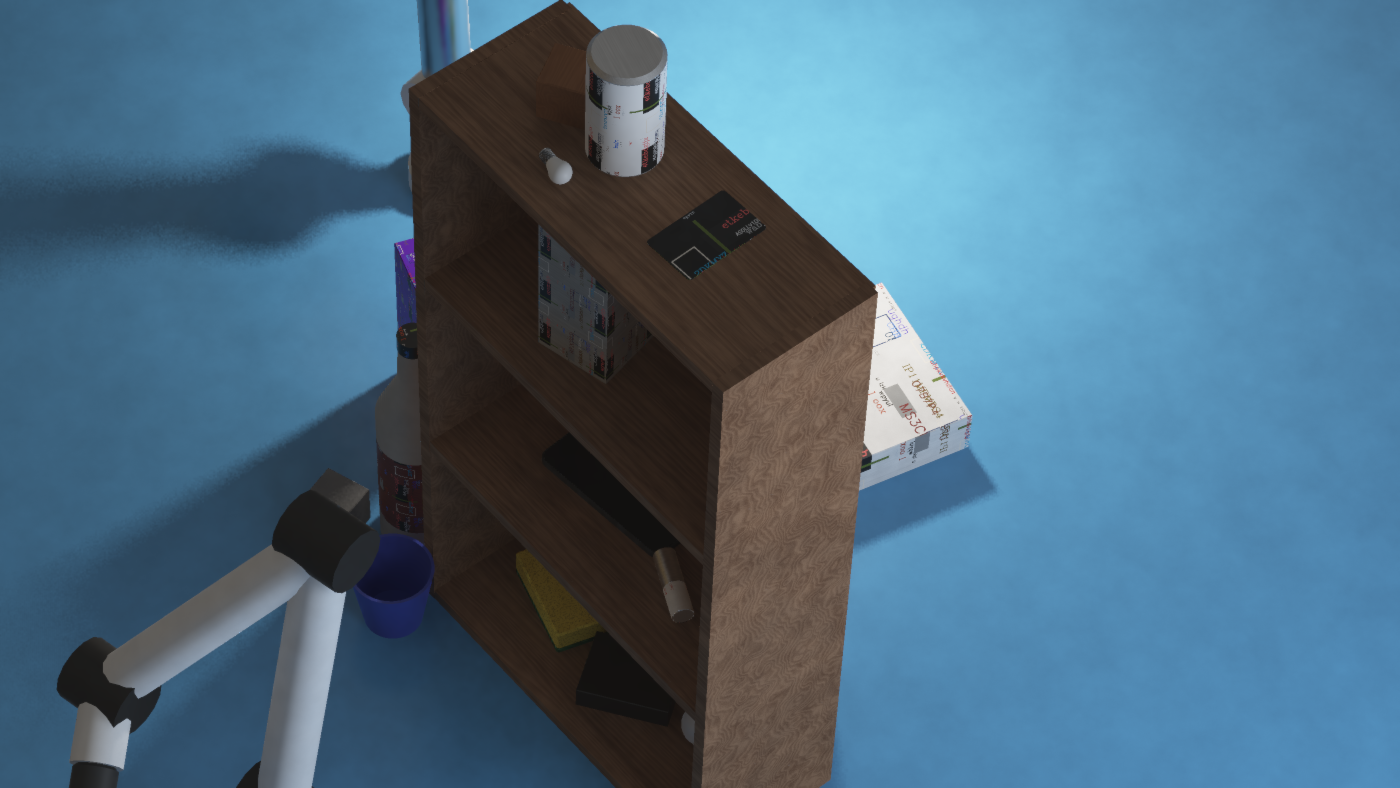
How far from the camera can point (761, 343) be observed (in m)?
3.56

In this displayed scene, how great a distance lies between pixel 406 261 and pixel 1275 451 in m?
0.89

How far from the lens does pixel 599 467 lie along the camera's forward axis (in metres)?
4.06

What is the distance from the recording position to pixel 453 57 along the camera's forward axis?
4419mm

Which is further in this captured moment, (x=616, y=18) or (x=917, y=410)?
(x=616, y=18)

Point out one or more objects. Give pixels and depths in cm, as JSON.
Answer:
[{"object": "box", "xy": [621, 684], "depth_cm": 418.3}, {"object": "bulb", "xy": [556, 167], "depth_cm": 363.7}]

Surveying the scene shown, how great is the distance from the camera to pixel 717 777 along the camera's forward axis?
399.6 centimetres

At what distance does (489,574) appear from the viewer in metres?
4.29

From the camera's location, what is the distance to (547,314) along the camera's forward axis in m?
3.81

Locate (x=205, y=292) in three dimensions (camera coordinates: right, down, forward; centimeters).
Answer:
(-50.3, -10.3, 450.6)

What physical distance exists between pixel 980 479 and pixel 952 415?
2.85 inches

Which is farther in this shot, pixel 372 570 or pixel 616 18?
pixel 616 18

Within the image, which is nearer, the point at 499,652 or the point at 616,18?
the point at 499,652

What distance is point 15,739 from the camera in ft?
13.69

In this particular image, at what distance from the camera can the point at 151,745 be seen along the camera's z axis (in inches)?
164.28

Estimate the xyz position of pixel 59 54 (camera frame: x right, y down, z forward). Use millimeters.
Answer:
(-679, -360, 4696)

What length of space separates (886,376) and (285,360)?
1.985 feet

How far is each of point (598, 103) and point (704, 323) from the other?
20.0 centimetres
